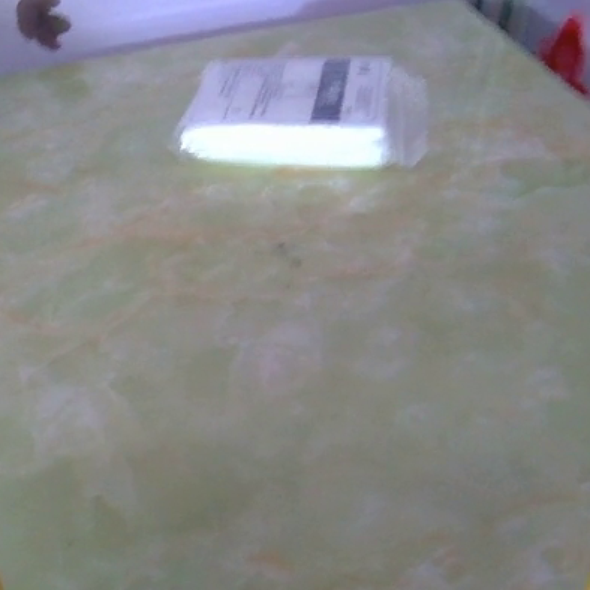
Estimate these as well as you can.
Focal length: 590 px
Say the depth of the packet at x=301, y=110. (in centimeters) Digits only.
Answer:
27.6
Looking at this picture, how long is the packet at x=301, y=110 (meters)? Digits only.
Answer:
0.126
